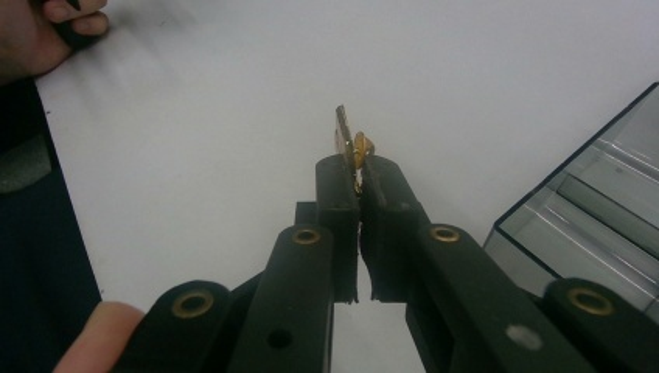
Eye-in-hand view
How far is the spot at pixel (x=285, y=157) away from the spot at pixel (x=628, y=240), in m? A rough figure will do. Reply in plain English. I get 0.19 m.
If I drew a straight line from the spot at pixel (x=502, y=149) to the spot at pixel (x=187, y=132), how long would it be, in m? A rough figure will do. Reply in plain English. It's about 0.22 m.
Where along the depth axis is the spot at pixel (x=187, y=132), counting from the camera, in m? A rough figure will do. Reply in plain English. Its depth is about 0.25 m.
